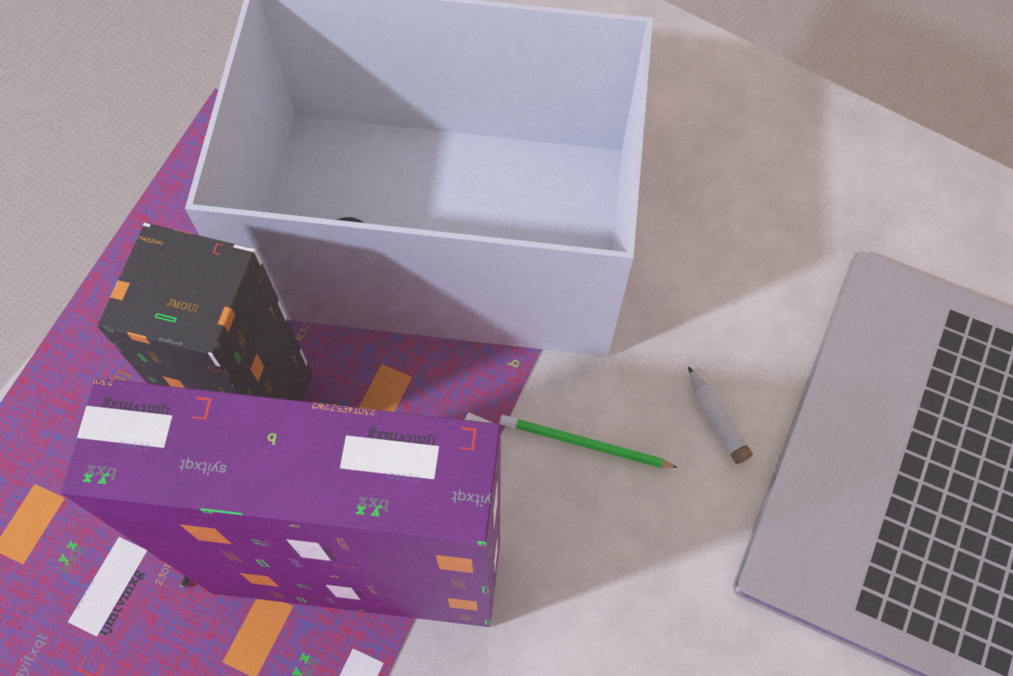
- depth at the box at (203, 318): 61.2 cm
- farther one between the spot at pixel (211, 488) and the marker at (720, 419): the marker at (720, 419)
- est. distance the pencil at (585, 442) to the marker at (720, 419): 10.6 cm
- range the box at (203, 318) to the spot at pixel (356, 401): 22.1 cm
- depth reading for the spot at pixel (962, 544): 76.3 cm
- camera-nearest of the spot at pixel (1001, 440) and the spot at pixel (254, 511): the spot at pixel (254, 511)
